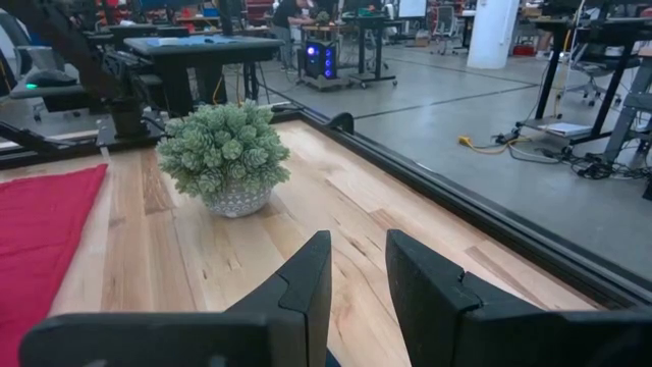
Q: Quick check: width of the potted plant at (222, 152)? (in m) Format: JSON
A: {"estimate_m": 0.129}
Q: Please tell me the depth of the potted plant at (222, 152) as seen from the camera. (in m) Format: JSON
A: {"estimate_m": 0.354}
